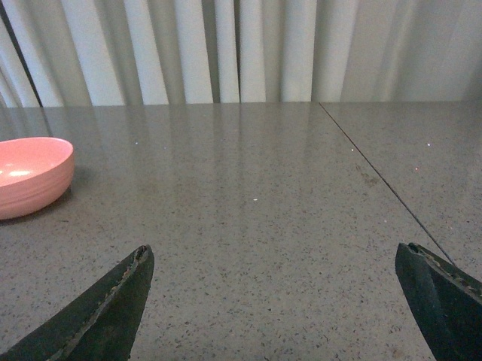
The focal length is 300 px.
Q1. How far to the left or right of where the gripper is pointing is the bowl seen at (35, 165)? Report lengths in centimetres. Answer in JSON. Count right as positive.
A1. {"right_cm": -27.4}

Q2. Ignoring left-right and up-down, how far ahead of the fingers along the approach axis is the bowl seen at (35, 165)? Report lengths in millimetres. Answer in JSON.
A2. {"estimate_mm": 268}

